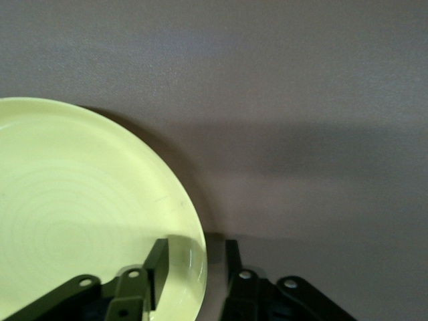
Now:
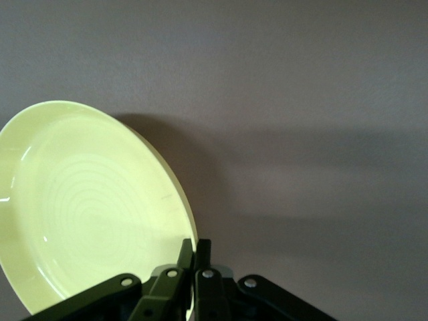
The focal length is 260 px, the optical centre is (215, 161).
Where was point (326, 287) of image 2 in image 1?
[359, 295]
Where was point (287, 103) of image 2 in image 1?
[324, 37]
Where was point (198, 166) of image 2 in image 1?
[192, 126]
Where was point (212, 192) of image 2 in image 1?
[212, 163]
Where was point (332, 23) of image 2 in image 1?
out of view
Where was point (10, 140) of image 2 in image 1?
out of view
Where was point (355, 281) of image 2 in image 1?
[397, 287]
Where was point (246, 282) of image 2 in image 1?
on the gripper
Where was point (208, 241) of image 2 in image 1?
on the gripper
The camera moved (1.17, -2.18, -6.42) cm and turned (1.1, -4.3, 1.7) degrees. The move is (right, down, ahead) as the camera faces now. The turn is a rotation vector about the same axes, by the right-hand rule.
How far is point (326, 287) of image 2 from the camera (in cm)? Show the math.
Match in image 1: (359, 295)
Lens distortion: small
Without the rotation = (359, 295) rotated by (-1.1, 4.3, -1.7) degrees = (392, 303)
Parallax in x = 392 - 326 = 66 px
Pixels from centre = 392 - 215 = 177 px
Depth = (focal length * move right - pixels from centre * move ahead) / parallax = (260 * 1.17 - 177 * (-6.42)) / 66 = (304.2 - (-1136.34)) / 66 = 1440.54 / 66 = 21.8 cm
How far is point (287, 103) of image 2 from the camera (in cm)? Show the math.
Match in image 1: (324, 37)
Lens distortion: small
Without the rotation = (324, 37) rotated by (-1.1, 4.3, -1.7) degrees = (343, 35)
Parallax in y = 35 - 103 = -68 px
Pixels from centre = 35 - 161 = -126 px
Depth = (focal length * move down - pixels from centre * move ahead) / parallax = (260 * (-2.18) - (-126) * (-6.42)) / (-68) = (-566.8 - 808.92) / (-68) = -1375.72 / (-68) = 20.2 cm
